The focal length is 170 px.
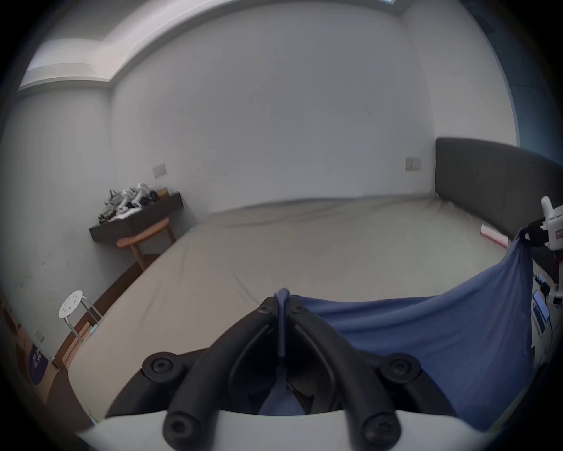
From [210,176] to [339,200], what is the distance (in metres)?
1.007

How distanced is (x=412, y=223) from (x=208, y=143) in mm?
1448

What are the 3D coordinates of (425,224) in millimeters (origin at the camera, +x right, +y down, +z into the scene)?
(756, -10, 663)

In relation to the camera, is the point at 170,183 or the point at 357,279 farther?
the point at 170,183

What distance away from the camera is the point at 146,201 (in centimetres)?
102.9

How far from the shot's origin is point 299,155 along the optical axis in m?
1.108

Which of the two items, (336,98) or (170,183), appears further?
(170,183)

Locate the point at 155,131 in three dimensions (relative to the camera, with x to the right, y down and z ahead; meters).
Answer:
(-1.138, -0.849, 1.060)

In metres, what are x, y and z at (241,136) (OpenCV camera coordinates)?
(-0.292, -0.647, 1.079)

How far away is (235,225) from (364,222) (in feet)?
2.438

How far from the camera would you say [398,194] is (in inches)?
44.73

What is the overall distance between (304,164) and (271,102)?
51.8cm

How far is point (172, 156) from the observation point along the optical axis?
116.1 cm

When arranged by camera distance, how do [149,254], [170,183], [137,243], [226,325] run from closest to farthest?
[226,325], [137,243], [170,183], [149,254]

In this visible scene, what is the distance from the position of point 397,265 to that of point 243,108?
129.7cm

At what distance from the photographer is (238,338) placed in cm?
6.3

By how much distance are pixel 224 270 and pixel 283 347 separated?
564mm

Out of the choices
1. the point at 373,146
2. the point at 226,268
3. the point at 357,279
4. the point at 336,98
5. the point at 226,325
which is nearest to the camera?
the point at 226,325

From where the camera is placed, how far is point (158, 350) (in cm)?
27.9

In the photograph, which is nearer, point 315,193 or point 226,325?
point 226,325

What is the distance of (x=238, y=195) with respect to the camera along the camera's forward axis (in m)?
1.266

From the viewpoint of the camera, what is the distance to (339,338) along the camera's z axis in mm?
62

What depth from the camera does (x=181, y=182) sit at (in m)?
1.255
